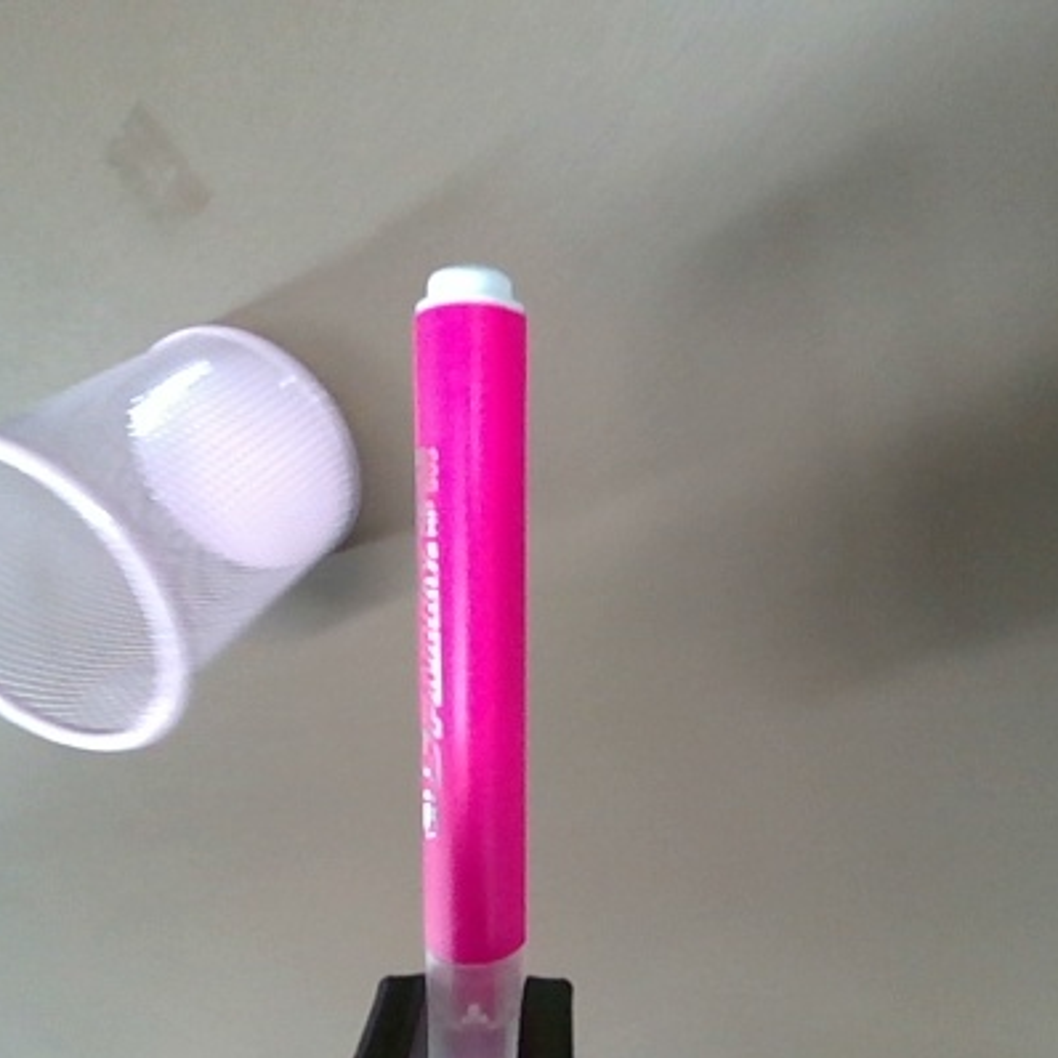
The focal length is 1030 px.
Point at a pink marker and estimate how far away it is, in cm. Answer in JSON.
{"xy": [471, 330], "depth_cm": 12.6}
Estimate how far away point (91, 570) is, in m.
0.321
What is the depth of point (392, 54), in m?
0.246
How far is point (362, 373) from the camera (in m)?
0.297
